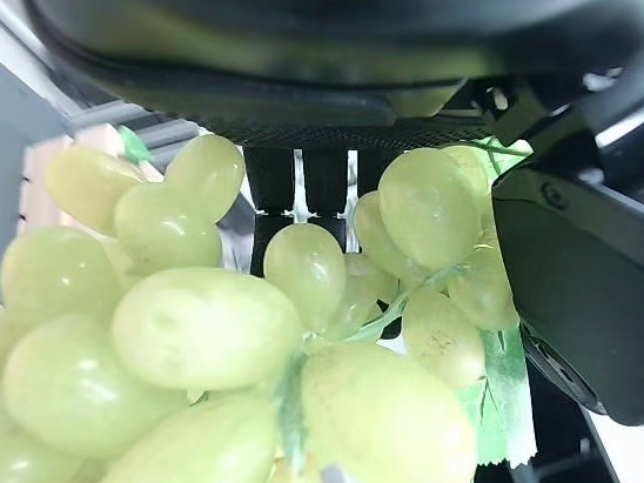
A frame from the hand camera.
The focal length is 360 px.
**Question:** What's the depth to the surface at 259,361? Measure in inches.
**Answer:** ~2.6in

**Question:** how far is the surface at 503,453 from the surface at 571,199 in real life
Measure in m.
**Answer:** ~0.080m

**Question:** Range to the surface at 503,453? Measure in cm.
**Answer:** ~9.6cm

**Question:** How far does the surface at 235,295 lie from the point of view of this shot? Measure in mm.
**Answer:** ~68mm

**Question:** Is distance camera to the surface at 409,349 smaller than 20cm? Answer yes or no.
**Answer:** yes

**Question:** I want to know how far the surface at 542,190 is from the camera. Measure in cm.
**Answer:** ~5.8cm

